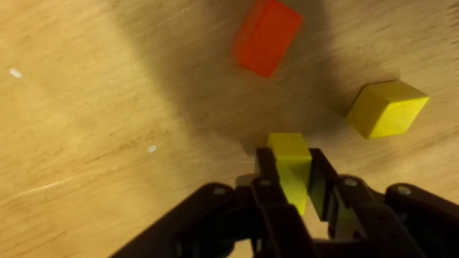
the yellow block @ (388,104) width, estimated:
3.1 cm
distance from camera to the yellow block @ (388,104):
14.9 cm
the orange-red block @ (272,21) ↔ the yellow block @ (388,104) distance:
7.1 cm
